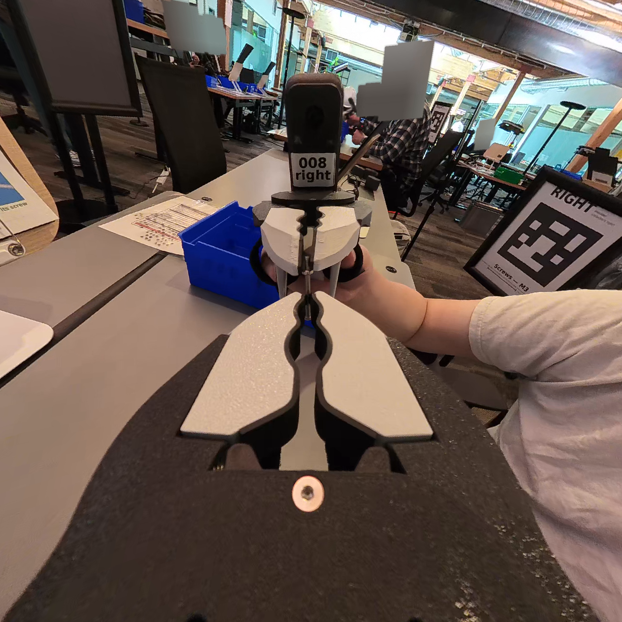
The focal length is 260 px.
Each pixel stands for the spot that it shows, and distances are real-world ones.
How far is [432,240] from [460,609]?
360.8 centimetres

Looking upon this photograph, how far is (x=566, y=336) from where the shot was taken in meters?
0.315

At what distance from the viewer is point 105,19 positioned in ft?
2.047

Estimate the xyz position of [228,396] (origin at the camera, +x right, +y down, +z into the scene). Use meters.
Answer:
(-0.023, 0.024, 0.072)

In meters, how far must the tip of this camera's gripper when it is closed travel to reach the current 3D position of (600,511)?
0.392

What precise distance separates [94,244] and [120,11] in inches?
24.73

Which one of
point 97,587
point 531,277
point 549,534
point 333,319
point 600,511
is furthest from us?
point 531,277

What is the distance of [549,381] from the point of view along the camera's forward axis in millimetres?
341

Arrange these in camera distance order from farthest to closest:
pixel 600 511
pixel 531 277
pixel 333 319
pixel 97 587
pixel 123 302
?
pixel 531 277 → pixel 123 302 → pixel 600 511 → pixel 333 319 → pixel 97 587

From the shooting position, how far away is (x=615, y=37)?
391.0cm

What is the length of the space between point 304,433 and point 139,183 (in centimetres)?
292.1

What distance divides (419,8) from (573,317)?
6.575m

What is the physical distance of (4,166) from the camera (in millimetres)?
256

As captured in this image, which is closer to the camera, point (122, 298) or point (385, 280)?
point (385, 280)

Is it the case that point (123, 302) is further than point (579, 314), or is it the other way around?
point (123, 302)

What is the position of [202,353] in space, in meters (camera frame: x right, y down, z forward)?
(-0.036, 0.014, 0.087)

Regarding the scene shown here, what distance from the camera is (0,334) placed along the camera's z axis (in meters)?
0.325

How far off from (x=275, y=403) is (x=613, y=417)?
16.17 inches

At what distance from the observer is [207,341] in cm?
40.2

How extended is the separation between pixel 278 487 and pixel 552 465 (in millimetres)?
429

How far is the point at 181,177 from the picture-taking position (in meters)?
1.081

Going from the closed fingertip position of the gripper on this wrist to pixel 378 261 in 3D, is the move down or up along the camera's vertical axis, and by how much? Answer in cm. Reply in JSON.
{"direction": "up", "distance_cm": 14.0}

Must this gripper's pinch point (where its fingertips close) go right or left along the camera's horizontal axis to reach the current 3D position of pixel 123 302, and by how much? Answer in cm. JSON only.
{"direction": "left", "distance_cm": 29.7}

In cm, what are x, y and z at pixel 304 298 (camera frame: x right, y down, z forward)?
(-0.3, -0.6, 12.0)

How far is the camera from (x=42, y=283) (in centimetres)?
40.3

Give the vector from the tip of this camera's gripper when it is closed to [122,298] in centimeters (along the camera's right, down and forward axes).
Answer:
(-30.4, -1.2, 27.8)

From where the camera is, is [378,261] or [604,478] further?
[378,261]
